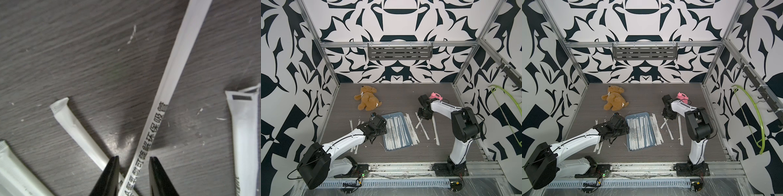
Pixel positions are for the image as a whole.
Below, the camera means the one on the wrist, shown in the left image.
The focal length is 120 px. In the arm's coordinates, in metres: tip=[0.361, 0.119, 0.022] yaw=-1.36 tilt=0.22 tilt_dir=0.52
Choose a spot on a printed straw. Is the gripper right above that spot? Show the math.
Printed straw: at (159, 114)
Where the gripper would land: (139, 151)
Gap right in the picture ≈ 0.015 m
Gap up in the picture ≈ 0.033 m
Picture right, in the arm's axes = (cos(yaw), sin(yaw)) = (cos(-1.36), sin(-1.36)) = (0.209, -0.978)
Picture up, in the arm's axes = (-sin(yaw), cos(yaw)) = (0.978, 0.209)
Move = gap right × picture right + gap up × picture up = 0.015 × (0.209, -0.978) + 0.033 × (0.978, 0.209) = (0.035, -0.008) m
New position = tip + move = (0.361, 0.119) + (0.035, -0.008) = (0.396, 0.111) m
Distance to move = √(0.035² + (-0.008)²) = 0.036 m
Lined up (within 0.02 m)? 0.036 ≥ 0.02, so no
